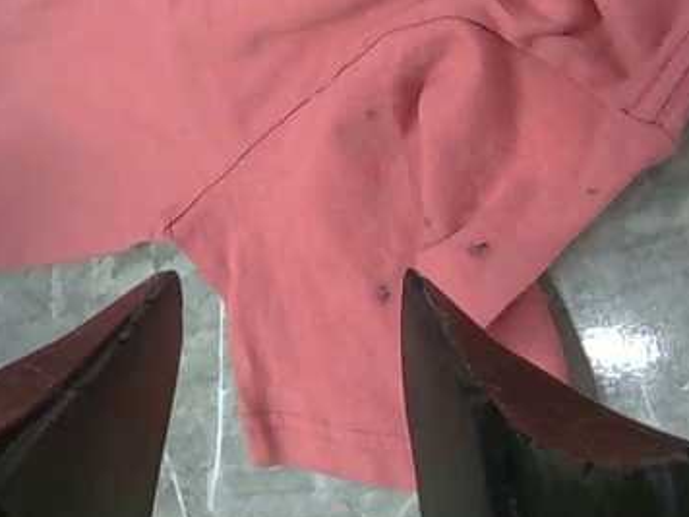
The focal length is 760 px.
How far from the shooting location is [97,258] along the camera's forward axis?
0.339m

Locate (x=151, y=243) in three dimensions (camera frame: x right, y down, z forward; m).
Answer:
(-0.081, -0.007, 0.318)

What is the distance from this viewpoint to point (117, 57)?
0.307m

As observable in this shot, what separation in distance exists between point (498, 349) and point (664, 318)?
127 millimetres

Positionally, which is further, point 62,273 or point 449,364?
point 62,273

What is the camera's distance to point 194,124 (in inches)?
11.48

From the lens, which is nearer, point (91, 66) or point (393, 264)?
point (393, 264)

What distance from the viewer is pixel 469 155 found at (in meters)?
0.230

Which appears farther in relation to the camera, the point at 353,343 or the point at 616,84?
the point at 353,343

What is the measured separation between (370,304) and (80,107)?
0.529ft

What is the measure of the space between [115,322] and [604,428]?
0.235 ft

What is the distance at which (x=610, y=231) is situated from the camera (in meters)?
0.217

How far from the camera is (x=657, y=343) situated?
0.710ft

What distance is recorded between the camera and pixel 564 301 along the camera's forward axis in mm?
228

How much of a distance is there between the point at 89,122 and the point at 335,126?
128mm

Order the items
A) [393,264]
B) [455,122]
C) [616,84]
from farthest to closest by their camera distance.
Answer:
[393,264], [455,122], [616,84]

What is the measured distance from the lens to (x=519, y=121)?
22.2 cm

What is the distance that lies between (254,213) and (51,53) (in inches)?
5.16

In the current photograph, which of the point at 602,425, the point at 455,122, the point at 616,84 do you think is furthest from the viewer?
the point at 455,122

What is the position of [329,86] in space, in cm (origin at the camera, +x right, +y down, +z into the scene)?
(-0.5, -5.9, 25.5)

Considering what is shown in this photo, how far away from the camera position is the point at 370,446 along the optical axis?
27.6 cm

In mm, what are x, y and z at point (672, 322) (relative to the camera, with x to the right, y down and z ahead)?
(89, 17, 213)
